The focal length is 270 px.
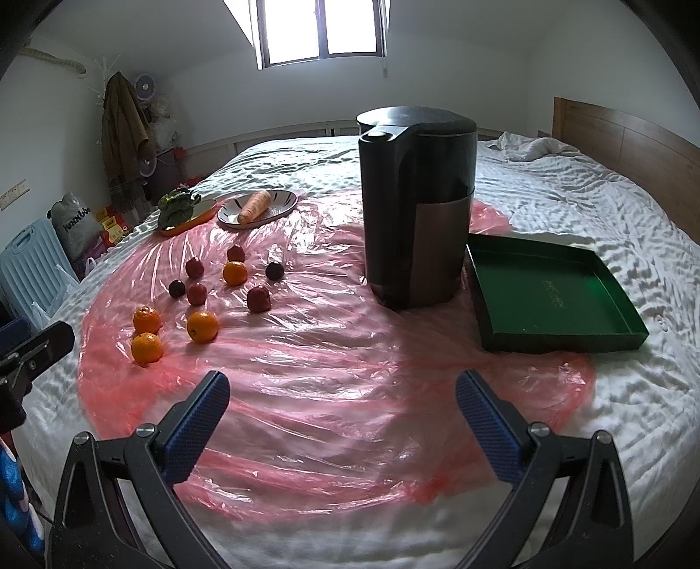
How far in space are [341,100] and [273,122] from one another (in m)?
0.543

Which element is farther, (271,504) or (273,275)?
(273,275)

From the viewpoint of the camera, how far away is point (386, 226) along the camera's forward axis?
0.217m

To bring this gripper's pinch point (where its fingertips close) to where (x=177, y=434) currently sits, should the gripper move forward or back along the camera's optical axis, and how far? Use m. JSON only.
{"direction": "back", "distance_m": 0.066}

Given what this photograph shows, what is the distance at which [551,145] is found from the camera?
2.727ft

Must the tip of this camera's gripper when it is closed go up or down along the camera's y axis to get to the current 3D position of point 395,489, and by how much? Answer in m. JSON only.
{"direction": "down", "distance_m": 0.103}

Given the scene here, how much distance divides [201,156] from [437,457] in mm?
2509

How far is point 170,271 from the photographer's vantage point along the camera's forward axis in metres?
0.409

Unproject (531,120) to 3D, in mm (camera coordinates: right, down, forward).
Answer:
(1477, -1349, 1384)

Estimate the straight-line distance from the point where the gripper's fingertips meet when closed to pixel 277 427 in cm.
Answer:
11.1

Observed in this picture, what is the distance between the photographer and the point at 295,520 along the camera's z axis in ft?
0.441

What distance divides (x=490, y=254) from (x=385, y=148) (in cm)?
31.8

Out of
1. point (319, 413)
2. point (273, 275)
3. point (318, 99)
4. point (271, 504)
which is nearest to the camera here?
point (271, 504)

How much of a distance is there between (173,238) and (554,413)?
0.702m

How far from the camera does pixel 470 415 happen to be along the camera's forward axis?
0.290 feet

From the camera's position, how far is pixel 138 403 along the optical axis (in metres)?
0.202

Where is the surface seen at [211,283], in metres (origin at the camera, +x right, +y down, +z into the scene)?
(-0.203, -0.014, 0.383)

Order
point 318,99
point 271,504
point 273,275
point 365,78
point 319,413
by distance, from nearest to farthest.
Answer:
point 271,504 < point 319,413 < point 273,275 < point 365,78 < point 318,99

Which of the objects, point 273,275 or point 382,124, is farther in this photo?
point 273,275

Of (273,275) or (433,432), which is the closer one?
(433,432)

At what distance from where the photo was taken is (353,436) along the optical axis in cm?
18.8

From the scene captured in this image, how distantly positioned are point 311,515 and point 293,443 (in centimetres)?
6.1

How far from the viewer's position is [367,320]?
0.308m

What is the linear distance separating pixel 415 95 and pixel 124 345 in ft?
6.925

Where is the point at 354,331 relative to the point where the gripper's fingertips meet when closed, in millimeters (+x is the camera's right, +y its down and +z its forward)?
(11, 6, 162)

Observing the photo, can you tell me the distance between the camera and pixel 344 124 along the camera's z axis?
1729 mm

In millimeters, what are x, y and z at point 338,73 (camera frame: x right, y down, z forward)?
(-33, -1571, 1457)
